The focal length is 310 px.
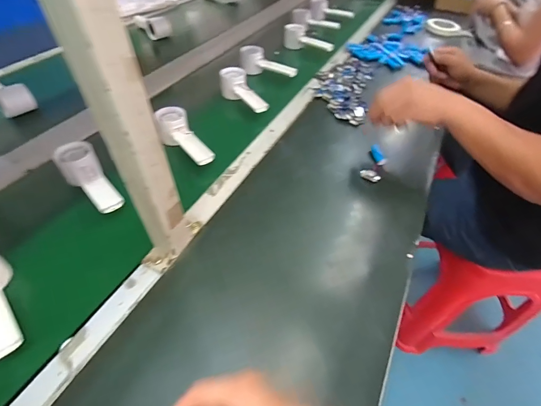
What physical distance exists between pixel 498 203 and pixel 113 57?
780mm

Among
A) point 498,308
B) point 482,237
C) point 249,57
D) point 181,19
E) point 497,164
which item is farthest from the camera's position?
point 181,19

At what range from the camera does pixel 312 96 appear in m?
0.76

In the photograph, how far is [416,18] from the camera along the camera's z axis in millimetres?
1146

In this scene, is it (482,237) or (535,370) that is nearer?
(482,237)

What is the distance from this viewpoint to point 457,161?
27.51 inches

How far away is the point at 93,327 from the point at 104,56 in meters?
0.30

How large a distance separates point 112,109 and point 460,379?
132.7 cm

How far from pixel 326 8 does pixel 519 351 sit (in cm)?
163.3

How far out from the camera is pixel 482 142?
1.599 feet

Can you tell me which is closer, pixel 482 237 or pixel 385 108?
pixel 385 108

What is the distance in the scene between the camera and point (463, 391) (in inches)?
41.07

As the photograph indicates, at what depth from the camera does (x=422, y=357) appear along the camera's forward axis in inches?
43.04

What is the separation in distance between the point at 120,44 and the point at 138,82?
0.03 metres

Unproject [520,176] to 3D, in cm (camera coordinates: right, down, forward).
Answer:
(37.6, -3.9, 46.2)

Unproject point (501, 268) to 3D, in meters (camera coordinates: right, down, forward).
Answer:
(0.572, 0.162, 0.753)

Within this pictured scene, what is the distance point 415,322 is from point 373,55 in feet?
2.85

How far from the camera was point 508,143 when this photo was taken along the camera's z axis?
0.46 m

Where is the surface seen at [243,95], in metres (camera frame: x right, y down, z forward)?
(-0.062, -0.243, 0.705)

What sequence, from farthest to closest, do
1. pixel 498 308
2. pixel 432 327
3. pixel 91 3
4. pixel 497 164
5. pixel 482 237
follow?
pixel 498 308
pixel 432 327
pixel 482 237
pixel 497 164
pixel 91 3

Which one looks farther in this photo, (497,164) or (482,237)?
(482,237)

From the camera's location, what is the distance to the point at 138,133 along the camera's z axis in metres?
0.30

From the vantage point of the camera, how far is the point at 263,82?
86.5 centimetres
